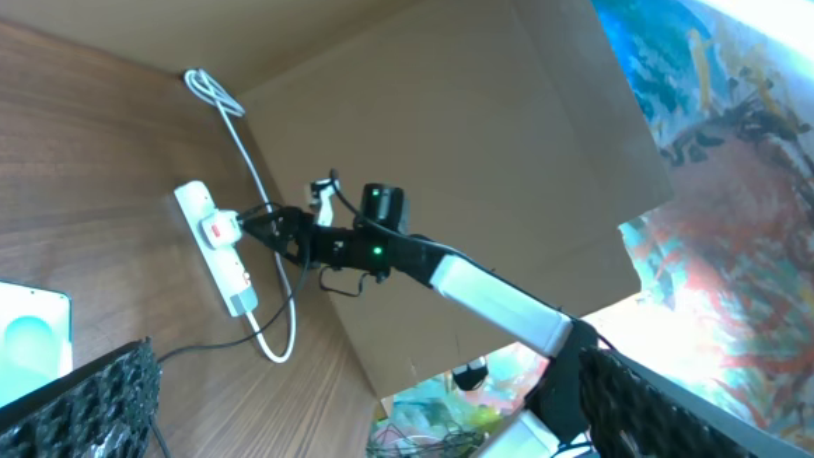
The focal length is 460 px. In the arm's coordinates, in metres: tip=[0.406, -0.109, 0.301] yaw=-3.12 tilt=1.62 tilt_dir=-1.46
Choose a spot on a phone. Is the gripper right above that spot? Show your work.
Phone: at (27, 315)
Going straight down, the gripper lands: below the picture
Offset right in the picture ≈ -0.005 m
Offset up in the picture ≈ 0.225 m
Picture right, in the arm's axes = (cos(yaw), sin(yaw)) = (cos(-3.12), sin(-3.12)) = (-1.000, -0.022)
Picture up, in the arm's axes = (-sin(yaw), cos(yaw)) = (0.022, -1.000)
Move = offset right * picture right + offset up * picture up = -0.005 * (-1.000, -0.022) + 0.225 * (0.022, -1.000) = (0.010, -0.225) m
Goal = tip + move = (0.406, -0.109) + (0.010, -0.225) = (0.416, -0.334) m
Length of the move = sqrt(0.010^2 + (-0.225)^2) = 0.225 m
Lined up (within 0.02 m)? 0.225 >= 0.02, so no
